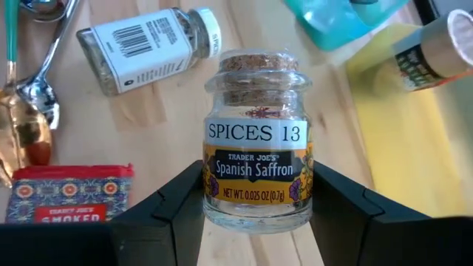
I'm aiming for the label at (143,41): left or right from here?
Left.
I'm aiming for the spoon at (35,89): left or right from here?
Left.
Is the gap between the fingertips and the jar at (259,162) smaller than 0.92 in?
Nope.
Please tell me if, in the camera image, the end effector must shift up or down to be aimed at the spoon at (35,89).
Up.
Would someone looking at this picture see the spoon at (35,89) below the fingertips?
Nope.
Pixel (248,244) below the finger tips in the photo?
Yep.
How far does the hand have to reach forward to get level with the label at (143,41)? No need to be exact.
Approx. 4 in.
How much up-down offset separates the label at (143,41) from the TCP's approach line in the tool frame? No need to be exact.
Up by 2 in.
